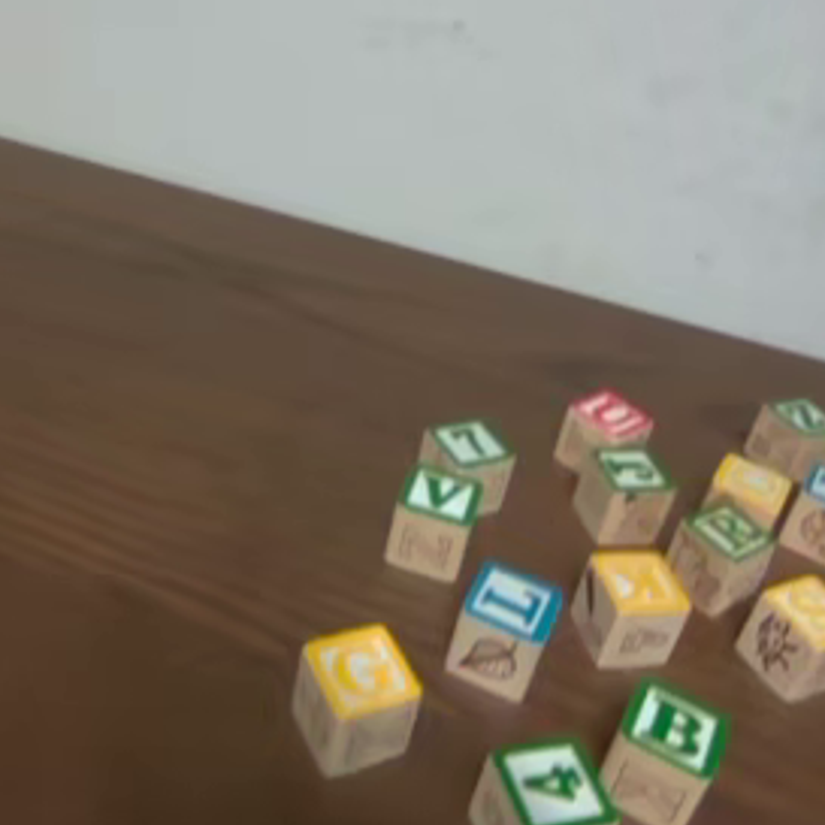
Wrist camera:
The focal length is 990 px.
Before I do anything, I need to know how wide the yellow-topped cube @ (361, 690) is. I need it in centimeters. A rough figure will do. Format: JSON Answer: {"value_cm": 4}
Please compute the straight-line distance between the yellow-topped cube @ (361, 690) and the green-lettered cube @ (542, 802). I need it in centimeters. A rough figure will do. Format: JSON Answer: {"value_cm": 6}
